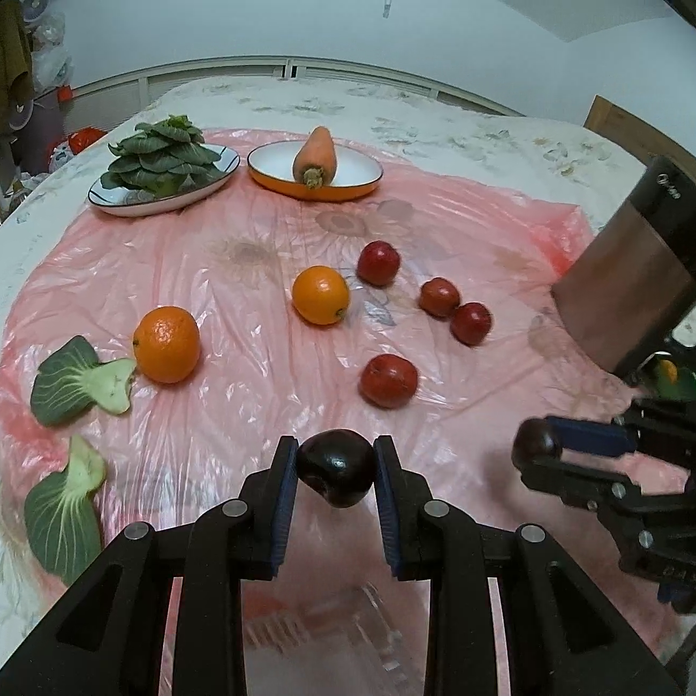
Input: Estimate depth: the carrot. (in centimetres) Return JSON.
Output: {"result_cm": 30.7}
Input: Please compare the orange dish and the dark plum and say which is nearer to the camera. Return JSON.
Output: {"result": "dark plum"}
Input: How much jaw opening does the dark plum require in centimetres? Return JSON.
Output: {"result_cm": 2.8}
